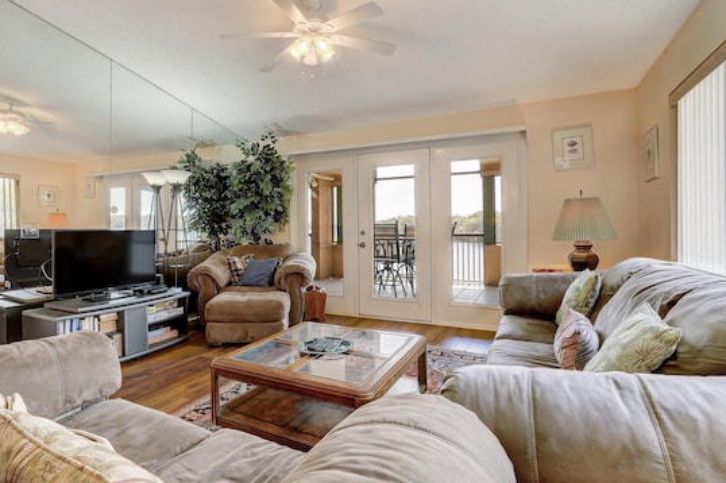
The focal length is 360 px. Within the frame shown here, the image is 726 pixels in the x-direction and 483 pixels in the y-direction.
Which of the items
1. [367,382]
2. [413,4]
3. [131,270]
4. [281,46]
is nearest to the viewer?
[367,382]

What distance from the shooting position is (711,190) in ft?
6.88

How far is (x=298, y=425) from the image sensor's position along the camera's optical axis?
1.75 meters

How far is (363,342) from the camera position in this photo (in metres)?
2.24

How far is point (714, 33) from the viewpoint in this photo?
1938 mm

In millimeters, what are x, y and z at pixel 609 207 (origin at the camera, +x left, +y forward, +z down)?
(-2264, 3437, -324)

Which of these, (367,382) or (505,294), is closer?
(367,382)

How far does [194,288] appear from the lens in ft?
11.8

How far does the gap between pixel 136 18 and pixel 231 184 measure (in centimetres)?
226

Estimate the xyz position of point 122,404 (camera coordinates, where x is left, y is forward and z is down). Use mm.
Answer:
(913, 1337, 613)

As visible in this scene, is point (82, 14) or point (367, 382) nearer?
point (367, 382)

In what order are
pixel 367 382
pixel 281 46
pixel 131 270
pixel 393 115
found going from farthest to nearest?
pixel 393 115
pixel 131 270
pixel 281 46
pixel 367 382

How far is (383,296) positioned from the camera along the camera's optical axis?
442 centimetres

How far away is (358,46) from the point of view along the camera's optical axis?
7.26ft

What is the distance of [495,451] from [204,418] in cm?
188

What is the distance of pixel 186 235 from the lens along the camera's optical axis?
4.12 metres

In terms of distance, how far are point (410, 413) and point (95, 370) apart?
1.26 meters

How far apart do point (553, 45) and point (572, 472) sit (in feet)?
9.12

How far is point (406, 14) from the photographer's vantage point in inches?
86.7

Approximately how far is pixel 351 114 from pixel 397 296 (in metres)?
2.17

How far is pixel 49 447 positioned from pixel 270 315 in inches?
108

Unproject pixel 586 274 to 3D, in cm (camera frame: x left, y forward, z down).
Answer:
(-137, 230, 20)

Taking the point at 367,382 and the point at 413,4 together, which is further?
the point at 413,4
